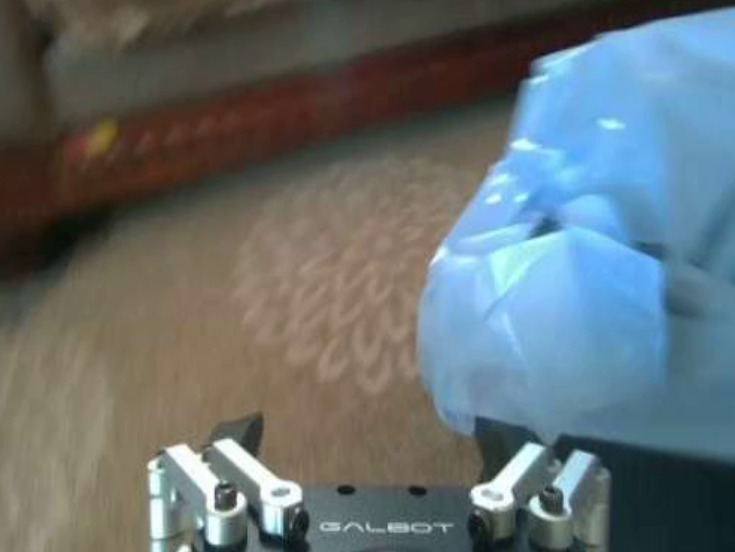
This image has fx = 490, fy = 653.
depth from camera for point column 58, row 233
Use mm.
Maybe 794 mm.
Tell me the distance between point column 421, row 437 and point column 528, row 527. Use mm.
roughly 375 mm
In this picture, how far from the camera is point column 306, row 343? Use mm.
That's 593 mm.
